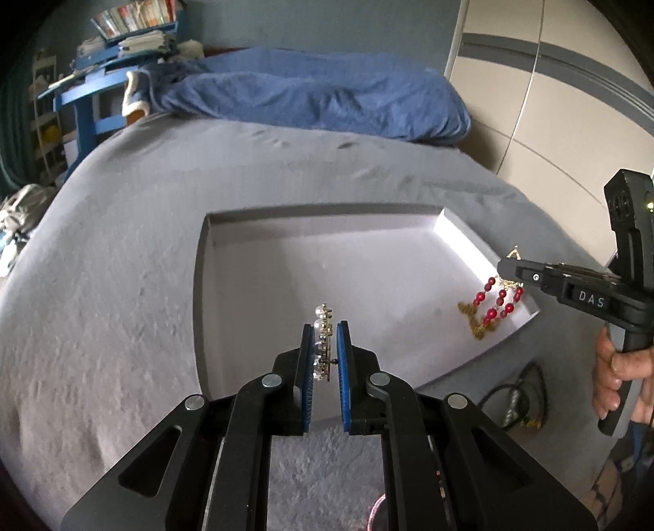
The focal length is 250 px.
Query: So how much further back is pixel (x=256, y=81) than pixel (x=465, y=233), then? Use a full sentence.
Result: From the camera, pixel (x=256, y=81) is more distant than pixel (x=465, y=233) by 42.5 centimetres.
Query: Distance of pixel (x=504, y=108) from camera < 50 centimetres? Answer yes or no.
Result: no
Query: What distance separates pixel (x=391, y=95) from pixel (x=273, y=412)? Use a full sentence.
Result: The straight-line distance between pixel (x=391, y=95) and pixel (x=273, y=412) is 107.5 centimetres.
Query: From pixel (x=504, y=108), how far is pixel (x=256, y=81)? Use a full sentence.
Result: The 3D distance between pixel (x=504, y=108) and pixel (x=256, y=81) comes to 144.8 centimetres.
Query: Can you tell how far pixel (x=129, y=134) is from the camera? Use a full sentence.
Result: Measured from the camera, pixel (x=129, y=134) is 42.4 centimetres away.
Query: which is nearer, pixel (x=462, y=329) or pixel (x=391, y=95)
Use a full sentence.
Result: Checking pixel (x=462, y=329) against pixel (x=391, y=95), the one with less depth is pixel (x=462, y=329).
